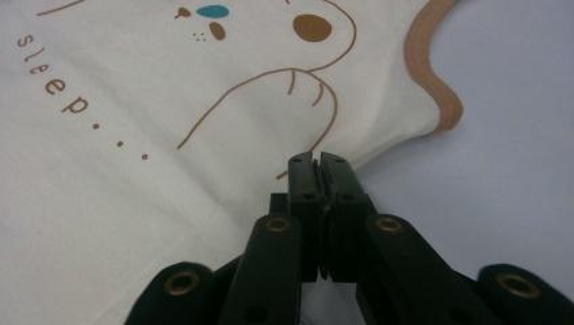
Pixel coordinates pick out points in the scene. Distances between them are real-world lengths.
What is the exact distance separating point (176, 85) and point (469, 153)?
0.129 meters

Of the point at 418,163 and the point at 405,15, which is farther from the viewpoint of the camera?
the point at 405,15

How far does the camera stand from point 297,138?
12.1 cm

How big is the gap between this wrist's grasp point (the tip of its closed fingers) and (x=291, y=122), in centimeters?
2.7

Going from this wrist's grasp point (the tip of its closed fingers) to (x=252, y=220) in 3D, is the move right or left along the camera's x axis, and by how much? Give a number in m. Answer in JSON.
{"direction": "left", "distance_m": 0.019}

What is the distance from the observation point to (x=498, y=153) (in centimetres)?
12.0

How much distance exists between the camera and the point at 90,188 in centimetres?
10.8

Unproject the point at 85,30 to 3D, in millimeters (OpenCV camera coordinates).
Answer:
(-102, -67, 149)

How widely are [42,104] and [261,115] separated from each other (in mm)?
95

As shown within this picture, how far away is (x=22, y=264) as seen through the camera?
0.095m

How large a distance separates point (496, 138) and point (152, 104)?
14.8 cm

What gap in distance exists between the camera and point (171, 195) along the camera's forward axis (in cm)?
10.8

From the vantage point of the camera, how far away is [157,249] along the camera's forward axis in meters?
0.099

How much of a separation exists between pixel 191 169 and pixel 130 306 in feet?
0.161

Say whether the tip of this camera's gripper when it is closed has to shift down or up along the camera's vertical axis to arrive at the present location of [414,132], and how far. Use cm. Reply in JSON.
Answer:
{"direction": "up", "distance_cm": 1.9}

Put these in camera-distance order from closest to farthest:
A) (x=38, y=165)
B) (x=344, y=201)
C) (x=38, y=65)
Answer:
(x=344, y=201) < (x=38, y=165) < (x=38, y=65)

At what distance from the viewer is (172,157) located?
0.116 meters

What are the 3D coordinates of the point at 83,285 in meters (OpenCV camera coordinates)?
(-0.065, 0.039, 0.093)

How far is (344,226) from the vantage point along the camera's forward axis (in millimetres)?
74

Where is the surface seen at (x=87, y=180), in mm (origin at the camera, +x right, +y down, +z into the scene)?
(-75, 7, 110)

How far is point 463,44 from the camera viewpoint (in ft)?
0.497

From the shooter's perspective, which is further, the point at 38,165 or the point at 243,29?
the point at 243,29

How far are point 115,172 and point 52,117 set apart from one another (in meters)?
0.042

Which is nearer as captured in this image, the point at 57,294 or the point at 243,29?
the point at 57,294

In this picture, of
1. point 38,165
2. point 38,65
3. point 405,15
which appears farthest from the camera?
point 405,15

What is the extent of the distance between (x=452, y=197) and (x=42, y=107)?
172 millimetres

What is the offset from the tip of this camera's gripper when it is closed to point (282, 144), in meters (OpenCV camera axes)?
(-0.011, -0.014, 0.007)
